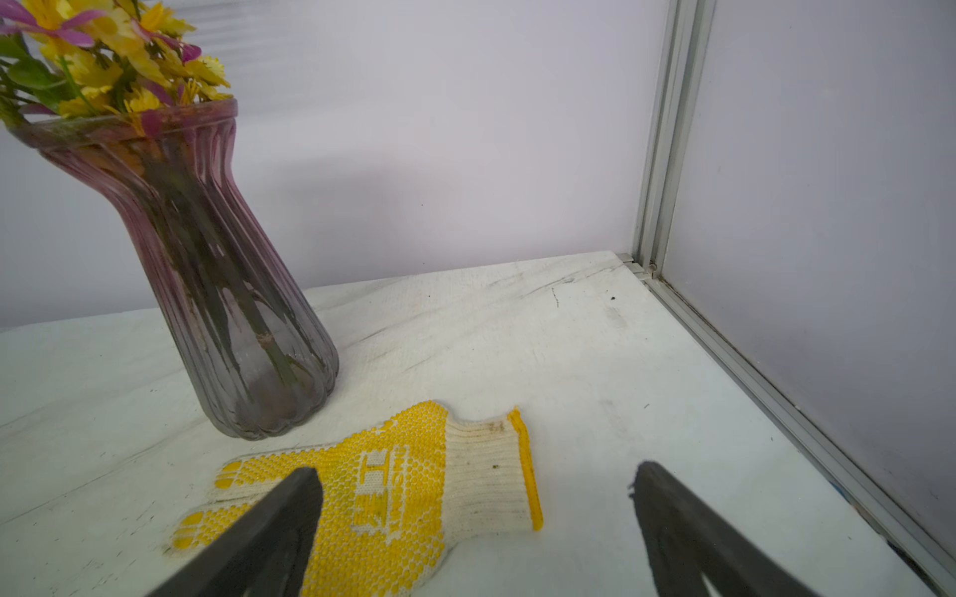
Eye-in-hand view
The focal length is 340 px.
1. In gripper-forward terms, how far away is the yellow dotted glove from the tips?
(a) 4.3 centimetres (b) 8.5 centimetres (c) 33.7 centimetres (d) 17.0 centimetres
(b)
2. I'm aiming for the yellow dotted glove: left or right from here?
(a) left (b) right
(a)
